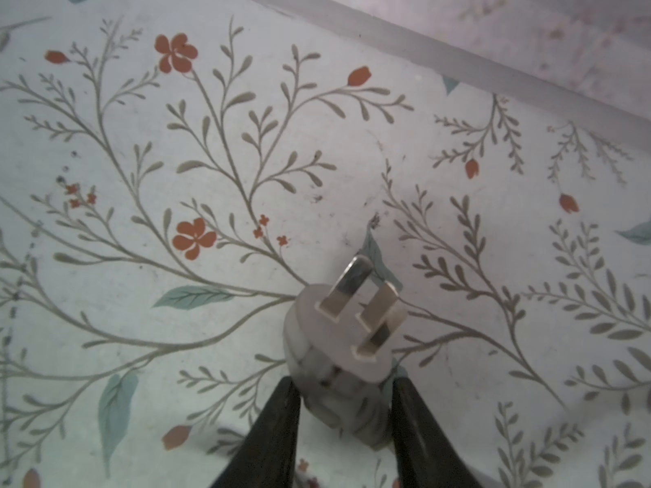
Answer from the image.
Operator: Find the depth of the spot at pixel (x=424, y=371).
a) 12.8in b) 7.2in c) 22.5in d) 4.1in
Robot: d)
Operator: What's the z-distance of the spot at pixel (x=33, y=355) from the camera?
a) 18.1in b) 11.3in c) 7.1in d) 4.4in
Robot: d)
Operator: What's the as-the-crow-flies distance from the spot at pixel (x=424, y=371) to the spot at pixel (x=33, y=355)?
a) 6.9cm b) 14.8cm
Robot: b)
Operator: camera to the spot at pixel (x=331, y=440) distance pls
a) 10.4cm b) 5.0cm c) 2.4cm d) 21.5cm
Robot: a)
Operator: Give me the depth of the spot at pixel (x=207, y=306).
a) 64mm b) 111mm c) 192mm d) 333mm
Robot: b)
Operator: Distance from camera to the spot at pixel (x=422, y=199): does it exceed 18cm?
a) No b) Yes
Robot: a)
